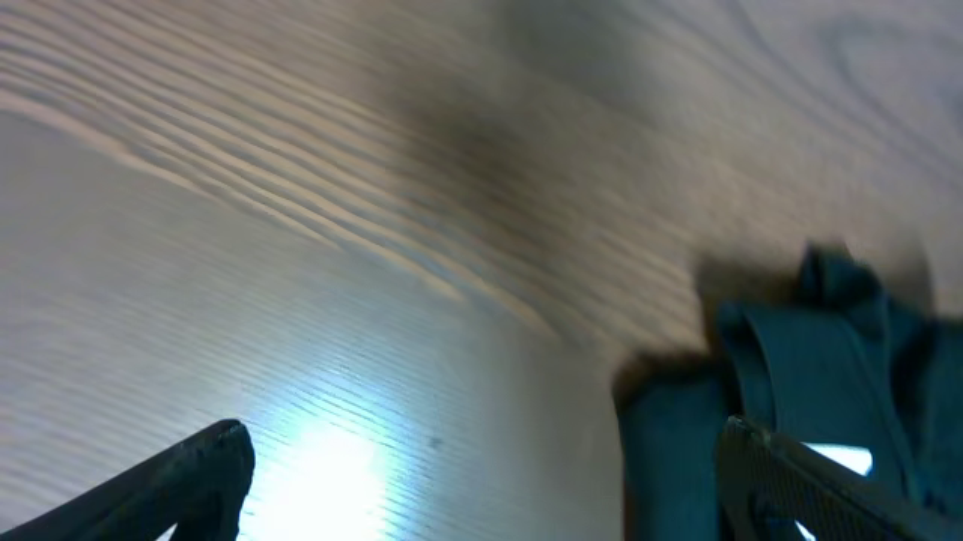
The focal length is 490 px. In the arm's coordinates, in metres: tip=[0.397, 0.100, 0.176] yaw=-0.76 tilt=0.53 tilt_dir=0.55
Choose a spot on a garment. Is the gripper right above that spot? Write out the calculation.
Garment: at (837, 373)
Going straight down, the gripper lands at: (435, 349)
Error right in the image ≈ 0.193 m
Error up in the image ≈ -0.007 m
Image right, in the arm's axes = (cos(yaw), sin(yaw)) = (cos(-0.76), sin(-0.76)) = (0.725, -0.689)
Image up, in the arm's axes = (-sin(yaw), cos(yaw)) = (0.689, 0.725)
Move = error right * image right + error up * image up = 0.193 * (0.725, -0.689) + (-0.007) * (0.689, 0.725) = (0.135, -0.138) m
New position = tip + move = (0.397, 0.100) + (0.135, -0.138) = (0.532, -0.038) m
Distance to move = sqrt(0.135^2 + (-0.138)^2) = 0.193 m
Lined up (within 0.02 m)? 0.193 >= 0.02, so no
